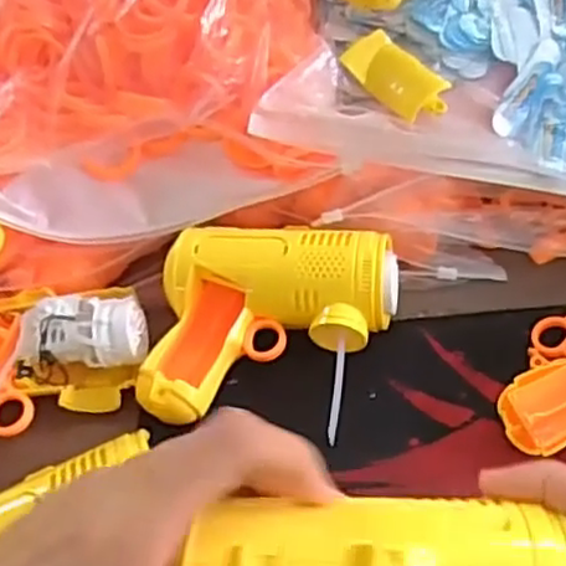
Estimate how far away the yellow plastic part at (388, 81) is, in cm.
46.7
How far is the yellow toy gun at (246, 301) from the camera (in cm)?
43.8
